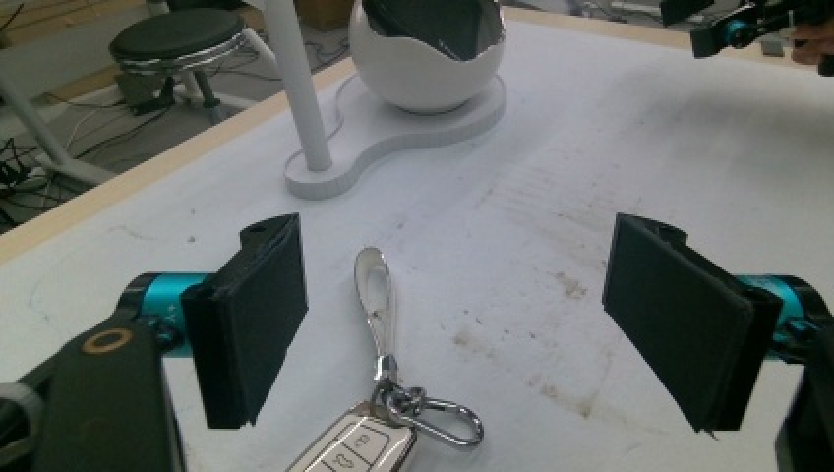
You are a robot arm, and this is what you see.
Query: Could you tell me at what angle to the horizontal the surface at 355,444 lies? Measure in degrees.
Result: 3
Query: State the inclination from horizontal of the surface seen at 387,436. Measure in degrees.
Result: 1
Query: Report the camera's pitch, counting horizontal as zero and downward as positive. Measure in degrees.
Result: 44
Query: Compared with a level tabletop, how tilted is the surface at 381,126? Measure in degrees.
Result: 0
